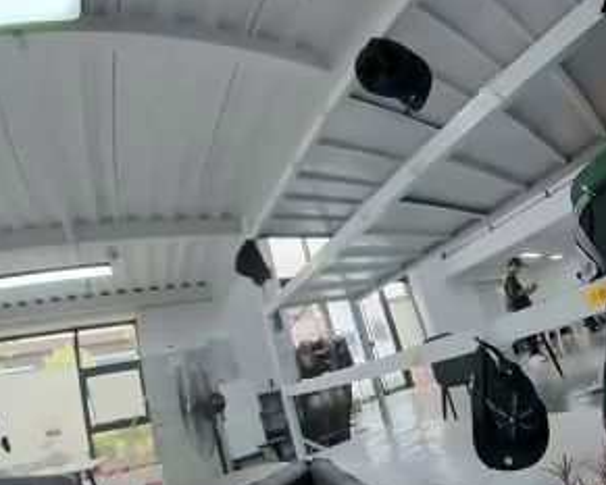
The spot at pixel (155, 144) has a depth from the camera of 2.23 metres.
In camera coordinates, the spot at pixel (188, 219) has a depth of 3.14 metres.
The depth of the spot at pixel (113, 277) exceeds that of the spot at pixel (532, 469) by 3.19 metres.
